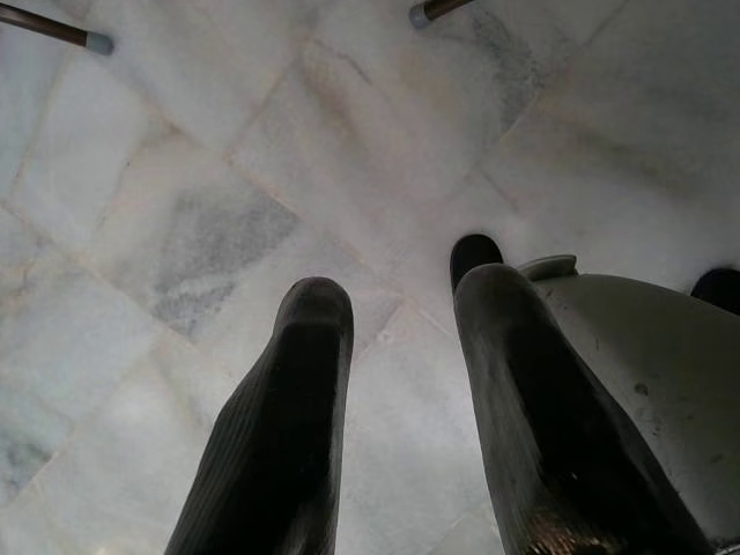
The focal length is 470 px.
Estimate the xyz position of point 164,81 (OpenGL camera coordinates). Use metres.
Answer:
(-0.286, 0.265, -0.636)

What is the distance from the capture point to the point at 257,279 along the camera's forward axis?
0.655m

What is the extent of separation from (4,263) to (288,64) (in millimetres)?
519

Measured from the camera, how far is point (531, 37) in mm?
580

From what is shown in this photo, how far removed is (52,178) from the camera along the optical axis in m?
0.673

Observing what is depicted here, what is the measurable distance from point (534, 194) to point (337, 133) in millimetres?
269

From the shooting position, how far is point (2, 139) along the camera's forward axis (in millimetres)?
674

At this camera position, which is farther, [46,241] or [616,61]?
[46,241]

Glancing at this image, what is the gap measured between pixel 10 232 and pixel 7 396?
254mm

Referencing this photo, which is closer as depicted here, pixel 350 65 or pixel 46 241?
pixel 350 65

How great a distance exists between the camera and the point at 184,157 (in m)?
0.646

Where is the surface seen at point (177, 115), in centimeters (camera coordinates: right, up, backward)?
(-27.0, 22.0, -64.0)

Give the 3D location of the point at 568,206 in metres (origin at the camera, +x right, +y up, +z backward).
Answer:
(0.247, 0.089, -0.599)

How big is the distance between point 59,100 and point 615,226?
2.541 feet

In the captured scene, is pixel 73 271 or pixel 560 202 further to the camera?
pixel 73 271

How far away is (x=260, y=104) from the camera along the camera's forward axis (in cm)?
62.6

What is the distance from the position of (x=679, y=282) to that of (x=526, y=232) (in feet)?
0.662

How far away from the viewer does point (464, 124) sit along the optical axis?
0.601m

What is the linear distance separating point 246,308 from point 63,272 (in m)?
0.287

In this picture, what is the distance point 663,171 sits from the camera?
0.582m

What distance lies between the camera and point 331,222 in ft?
2.081
